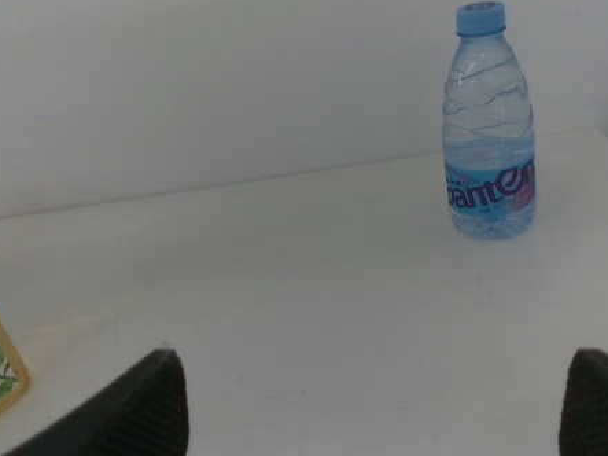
Q: What's nearer the camera in this picture, the point at column 332, row 416 or the point at column 43, row 352?
A: the point at column 332, row 416
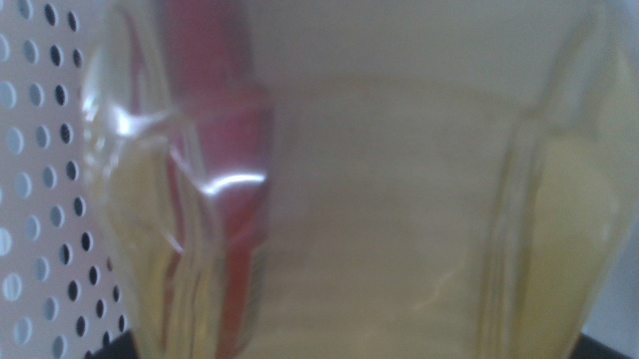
Q: What's nearer the camera in this picture, the point at column 355, row 263 or the bottle at pixel column 400, row 199?
A: the point at column 355, row 263
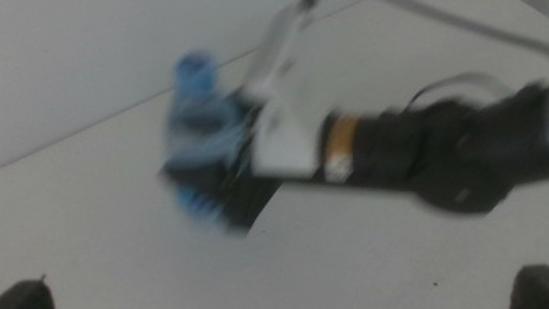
Q: What's nearer the camera in this picture, the point at column 26, row 62 or the point at column 332, row 118?
A: the point at column 332, row 118
